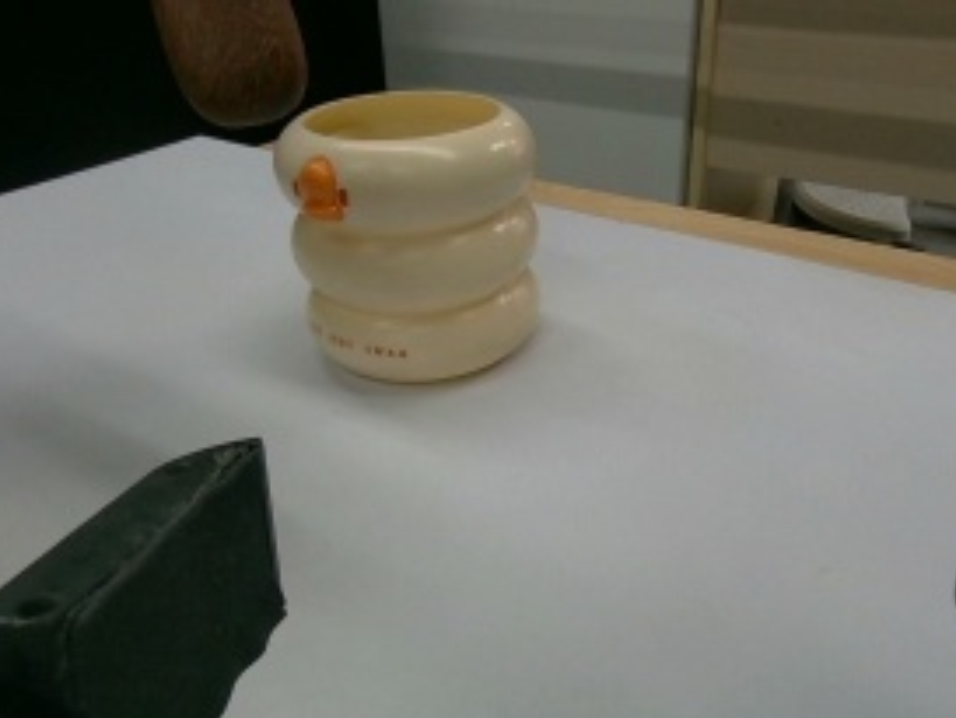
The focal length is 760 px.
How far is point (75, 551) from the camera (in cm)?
6.6
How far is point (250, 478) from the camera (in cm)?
8.2
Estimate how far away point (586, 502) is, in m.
0.26
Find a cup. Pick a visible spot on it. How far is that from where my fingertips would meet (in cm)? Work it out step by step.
Where the fingertips would meet: pixel (611, 464), depth ≈ 11.2 cm
Cup: pixel (414, 239), depth ≈ 28.5 cm
Ahead = object depth − fingertip depth = 28.5 − 11.2 = 17.3 cm
Right of the fingertips ≈ -6.0 cm
Down from the fingertips ≈ -7.4 cm
Total distance = √(ahead² + right² + down²) = √(17.3² + (-6.0)² + (-7.4)²) = 19.7 cm
